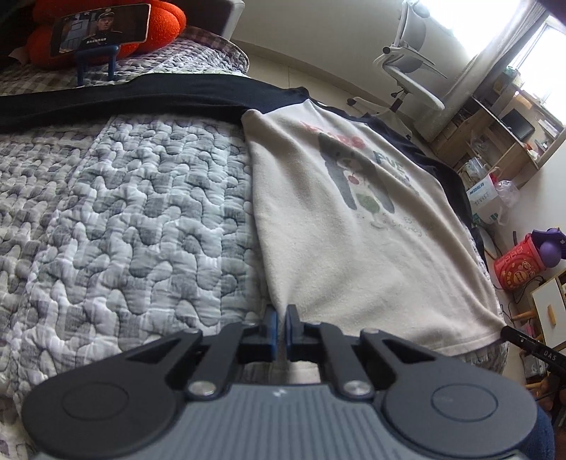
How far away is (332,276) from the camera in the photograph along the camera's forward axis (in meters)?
0.204

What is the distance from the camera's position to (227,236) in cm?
19.7

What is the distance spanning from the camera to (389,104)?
2025 millimetres

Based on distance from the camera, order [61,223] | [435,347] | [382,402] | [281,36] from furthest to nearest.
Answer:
1. [281,36]
2. [435,347]
3. [61,223]
4. [382,402]

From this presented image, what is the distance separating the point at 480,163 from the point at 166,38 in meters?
2.155

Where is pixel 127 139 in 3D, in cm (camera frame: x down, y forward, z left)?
(-11.0, 21.5, 15.1)

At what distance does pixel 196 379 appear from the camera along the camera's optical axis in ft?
0.207

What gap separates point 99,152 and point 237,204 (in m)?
0.147

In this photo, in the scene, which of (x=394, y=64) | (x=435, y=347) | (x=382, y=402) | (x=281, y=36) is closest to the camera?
(x=382, y=402)

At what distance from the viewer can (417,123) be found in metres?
2.026

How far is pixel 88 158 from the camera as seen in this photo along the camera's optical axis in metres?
0.190

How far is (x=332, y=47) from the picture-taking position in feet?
5.419

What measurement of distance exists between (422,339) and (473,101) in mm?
2541

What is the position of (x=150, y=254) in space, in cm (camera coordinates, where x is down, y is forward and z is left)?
(0.3, 16.5, 8.7)

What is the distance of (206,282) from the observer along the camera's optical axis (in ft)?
0.562

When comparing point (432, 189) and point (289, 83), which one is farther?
point (289, 83)

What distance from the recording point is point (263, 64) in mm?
1625

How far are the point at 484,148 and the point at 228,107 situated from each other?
8.118 ft

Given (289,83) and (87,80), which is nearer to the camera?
(87,80)

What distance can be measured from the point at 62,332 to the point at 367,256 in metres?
0.252

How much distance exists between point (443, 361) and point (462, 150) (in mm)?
2655

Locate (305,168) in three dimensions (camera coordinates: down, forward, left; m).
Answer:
(-0.084, 0.264, -0.027)

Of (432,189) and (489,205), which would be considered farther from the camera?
(489,205)
